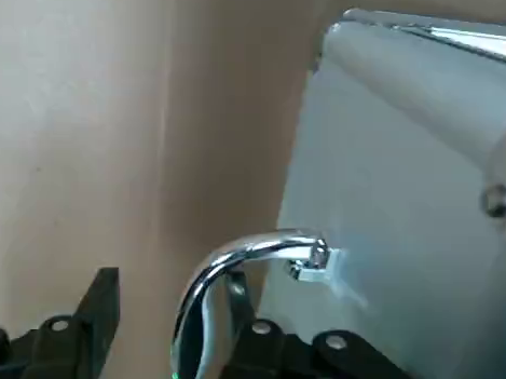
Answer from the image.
From the hand camera, give the curved metal handle located at (x=251, y=246)'s vertical offset from the gripper centerline.
Answer: 1.3 centimetres up
If I wanted my jaws lined up with the curved metal handle located at (x=251, y=246), how far would I slide sideways?
Answer: 3.1 centimetres to the right
Tell me the distance from the viewpoint to the curved metal handle located at (x=251, y=246).
Answer: 16.4 centimetres
